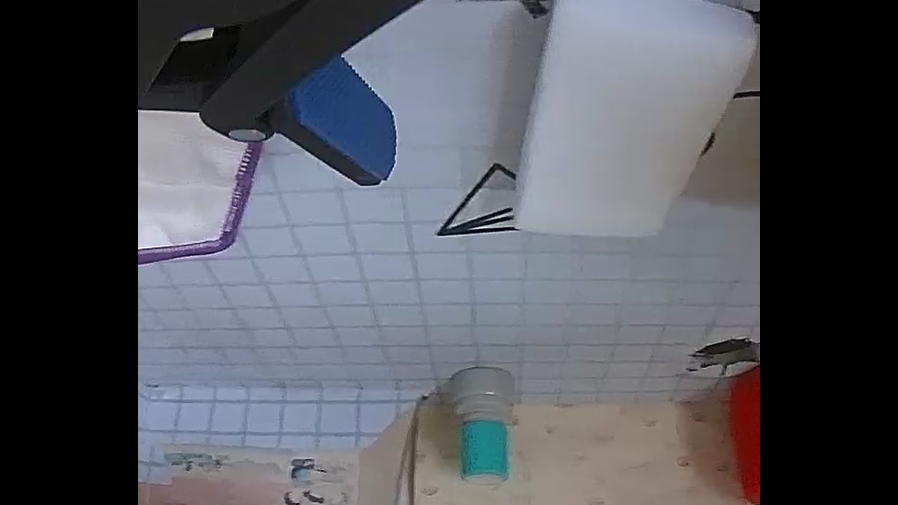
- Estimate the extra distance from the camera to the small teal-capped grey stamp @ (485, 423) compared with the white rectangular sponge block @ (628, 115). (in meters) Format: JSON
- {"result_m": 0.172}
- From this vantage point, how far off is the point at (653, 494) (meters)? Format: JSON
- {"result_m": 0.387}
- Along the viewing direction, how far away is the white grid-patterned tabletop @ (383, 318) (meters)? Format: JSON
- {"result_m": 0.344}
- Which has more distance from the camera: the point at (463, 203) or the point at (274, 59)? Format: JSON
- {"result": "point at (463, 203)"}
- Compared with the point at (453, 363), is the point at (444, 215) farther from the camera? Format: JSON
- {"result": false}
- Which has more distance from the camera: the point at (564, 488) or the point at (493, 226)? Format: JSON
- {"result": "point at (564, 488)"}
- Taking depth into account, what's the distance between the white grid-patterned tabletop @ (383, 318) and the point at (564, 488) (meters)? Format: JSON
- {"result_m": 0.159}
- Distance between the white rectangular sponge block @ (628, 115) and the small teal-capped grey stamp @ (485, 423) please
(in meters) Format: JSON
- {"result_m": 0.223}
